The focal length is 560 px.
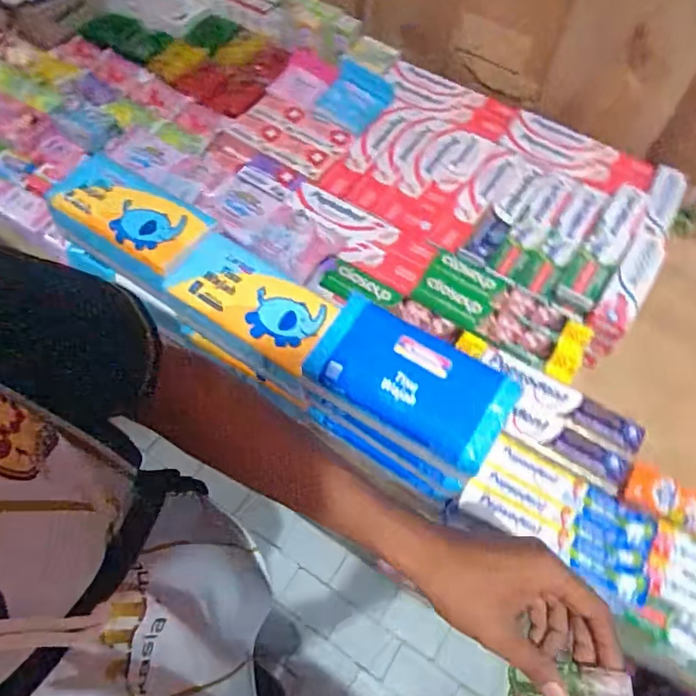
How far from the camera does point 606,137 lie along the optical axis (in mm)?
888

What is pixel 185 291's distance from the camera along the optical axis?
0.600m

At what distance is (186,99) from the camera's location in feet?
3.016

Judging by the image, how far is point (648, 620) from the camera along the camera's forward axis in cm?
55.4

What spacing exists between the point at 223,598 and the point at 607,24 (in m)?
0.909

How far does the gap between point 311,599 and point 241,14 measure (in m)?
1.247

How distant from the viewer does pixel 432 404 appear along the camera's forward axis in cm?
50.5

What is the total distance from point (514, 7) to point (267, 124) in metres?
0.427

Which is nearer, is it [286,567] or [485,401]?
[485,401]

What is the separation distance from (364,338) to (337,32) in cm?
64.8

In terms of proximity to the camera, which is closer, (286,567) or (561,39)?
(561,39)

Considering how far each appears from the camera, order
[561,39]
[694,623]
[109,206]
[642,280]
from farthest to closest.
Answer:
[561,39] → [642,280] → [109,206] → [694,623]

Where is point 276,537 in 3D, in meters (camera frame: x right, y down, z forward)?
(-0.176, 0.466, 1.376)

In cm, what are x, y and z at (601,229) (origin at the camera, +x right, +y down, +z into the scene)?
(33.9, -15.9, 74.7)

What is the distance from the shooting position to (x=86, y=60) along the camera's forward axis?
954 millimetres

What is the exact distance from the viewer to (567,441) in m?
0.632

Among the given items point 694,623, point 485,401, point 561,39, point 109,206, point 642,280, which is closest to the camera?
point 485,401

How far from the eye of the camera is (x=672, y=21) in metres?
0.764

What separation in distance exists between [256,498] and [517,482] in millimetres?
919

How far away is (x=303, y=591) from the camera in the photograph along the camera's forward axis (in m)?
1.340

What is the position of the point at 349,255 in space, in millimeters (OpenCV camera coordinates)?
(3, -124, 748)

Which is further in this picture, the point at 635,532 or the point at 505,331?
the point at 505,331

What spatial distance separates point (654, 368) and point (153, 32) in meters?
0.985
